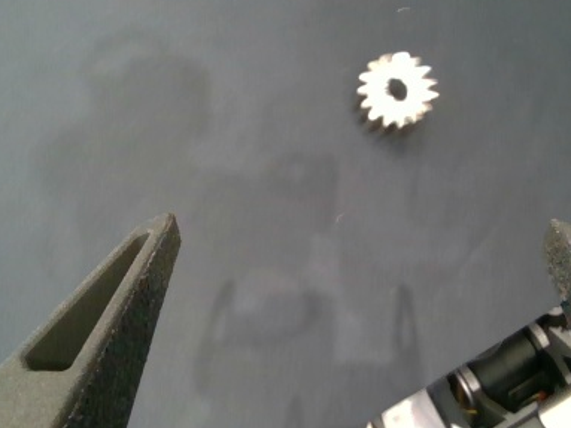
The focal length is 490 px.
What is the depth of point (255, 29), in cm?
29.3
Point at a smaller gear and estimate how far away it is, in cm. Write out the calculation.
Location: (395, 90)
Opposite edges: (393, 54), (401, 127)
Apparent size = sqrt((401 - 393)**2 + (127 - 54)**2) = 73 px
Real size ~ 4.2 cm
Distance = focal length * real size / apparent size = 490 * 4.2 / 73 = 28.2 cm
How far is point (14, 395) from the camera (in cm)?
7.1
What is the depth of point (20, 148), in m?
0.273
